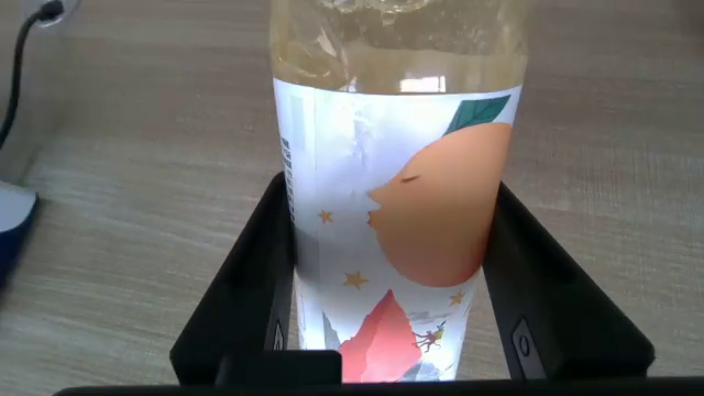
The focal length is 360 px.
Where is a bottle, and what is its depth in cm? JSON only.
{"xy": [399, 70], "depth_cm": 7.0}
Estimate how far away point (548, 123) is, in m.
0.26
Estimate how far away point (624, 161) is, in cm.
24.4
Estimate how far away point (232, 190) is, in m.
0.26
